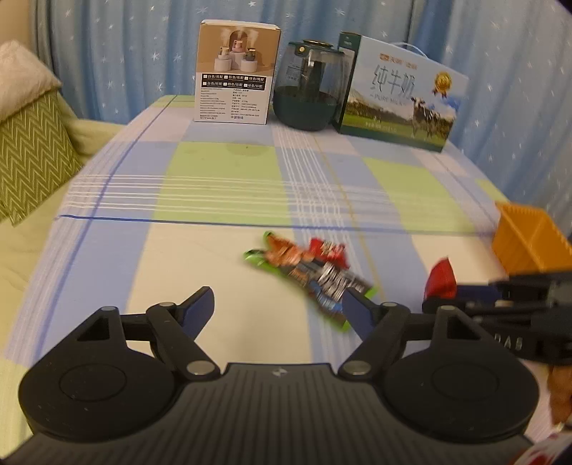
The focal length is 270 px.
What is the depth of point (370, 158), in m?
0.43
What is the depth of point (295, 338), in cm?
19.3
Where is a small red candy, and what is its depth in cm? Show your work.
Location: (326, 250)
Edge pixels: (309, 248), (345, 257)
Span in the image = √((345 − 309)² + (257 − 248)²) = 37 px
Actual span ≈ 3.5 cm
Depth = focal length × actual span / span in the image = 270 × 3.5 / 37 = 25.5 cm
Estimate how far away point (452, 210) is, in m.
0.36
